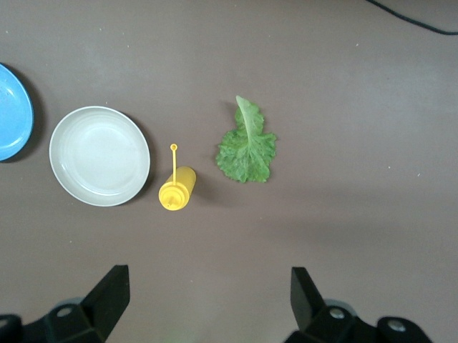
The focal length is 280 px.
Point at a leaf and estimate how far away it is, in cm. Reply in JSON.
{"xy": [245, 155], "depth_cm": 54.2}
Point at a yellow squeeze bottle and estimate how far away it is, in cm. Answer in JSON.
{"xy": [175, 192], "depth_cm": 42.3}
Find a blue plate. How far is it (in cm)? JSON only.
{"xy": [16, 111], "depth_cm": 53.4}
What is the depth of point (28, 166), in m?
0.569
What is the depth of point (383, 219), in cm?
58.7
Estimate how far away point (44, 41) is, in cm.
52.1
